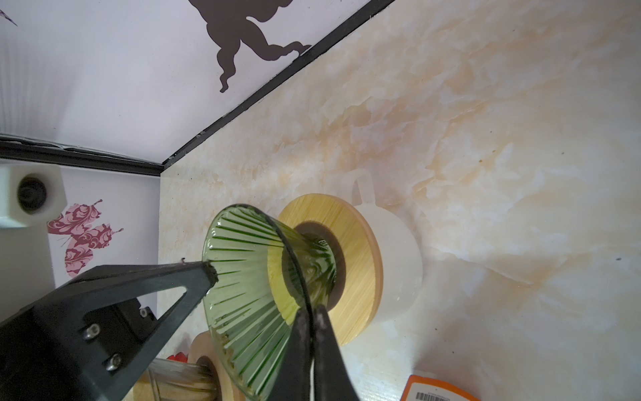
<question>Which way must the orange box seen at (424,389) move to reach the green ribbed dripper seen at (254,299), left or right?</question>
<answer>Left</answer>
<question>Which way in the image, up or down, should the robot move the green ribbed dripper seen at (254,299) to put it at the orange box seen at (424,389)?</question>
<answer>Down</answer>
